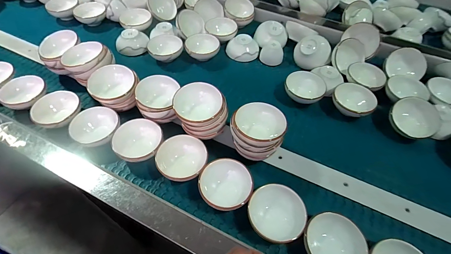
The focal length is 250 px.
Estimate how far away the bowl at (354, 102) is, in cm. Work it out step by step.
Edge pixels: (332, 100), (377, 100)
True span: about 12.6 cm
Span in the image = 377 - 332 = 45 px
Depth = focal length * true span / span in the image = 250 * 12.6 / 45 = 70.0 cm
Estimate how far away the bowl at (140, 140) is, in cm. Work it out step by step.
Edge pixels: (111, 140), (163, 140)
True span: about 12.1 cm
Span in the image = 163 - 111 = 52 px
Depth = focal length * true span / span in the image = 250 * 12.1 / 52 = 58.2 cm
